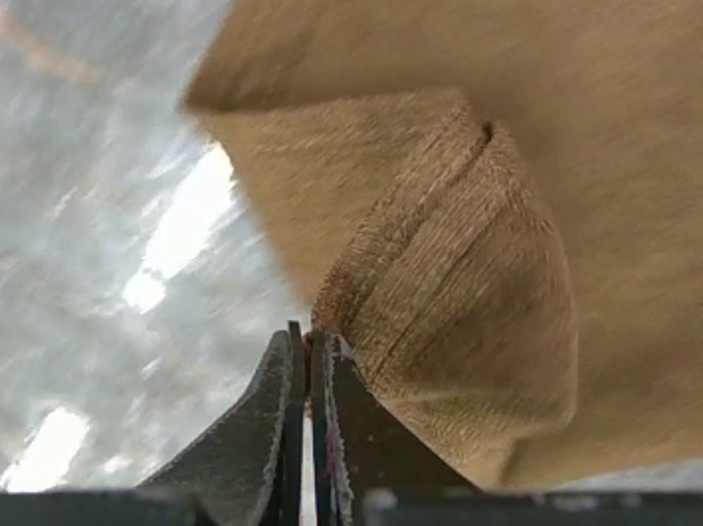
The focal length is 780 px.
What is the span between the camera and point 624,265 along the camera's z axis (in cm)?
19.6

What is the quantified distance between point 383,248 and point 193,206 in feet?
0.236

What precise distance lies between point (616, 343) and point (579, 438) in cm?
2.6

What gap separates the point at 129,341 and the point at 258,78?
0.088m

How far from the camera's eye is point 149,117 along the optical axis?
21.1cm

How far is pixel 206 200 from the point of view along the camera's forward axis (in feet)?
0.701

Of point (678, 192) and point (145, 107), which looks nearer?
point (678, 192)

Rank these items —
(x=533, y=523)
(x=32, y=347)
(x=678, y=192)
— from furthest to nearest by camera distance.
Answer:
(x=32, y=347), (x=678, y=192), (x=533, y=523)

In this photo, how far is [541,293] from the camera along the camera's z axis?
174 mm

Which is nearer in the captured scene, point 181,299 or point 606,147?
point 606,147

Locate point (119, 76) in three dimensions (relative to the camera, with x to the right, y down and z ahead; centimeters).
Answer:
(-6.4, -5.2, 20.9)

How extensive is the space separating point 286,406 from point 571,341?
10.0cm

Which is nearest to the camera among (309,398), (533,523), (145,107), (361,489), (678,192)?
(533,523)

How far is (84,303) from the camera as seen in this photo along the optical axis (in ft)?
0.751

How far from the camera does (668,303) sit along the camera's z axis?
0.640 ft

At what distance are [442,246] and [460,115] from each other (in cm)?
3.3

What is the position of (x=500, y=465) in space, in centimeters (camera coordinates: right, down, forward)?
(3.9, 5.3, 20.5)

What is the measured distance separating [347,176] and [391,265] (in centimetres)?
3.8

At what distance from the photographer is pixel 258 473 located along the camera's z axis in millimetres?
82

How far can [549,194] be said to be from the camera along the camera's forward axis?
7.69 inches

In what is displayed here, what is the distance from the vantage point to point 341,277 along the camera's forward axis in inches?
6.59

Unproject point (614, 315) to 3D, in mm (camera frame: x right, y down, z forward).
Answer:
(66, 13, 198)

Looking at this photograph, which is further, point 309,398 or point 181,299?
point 181,299
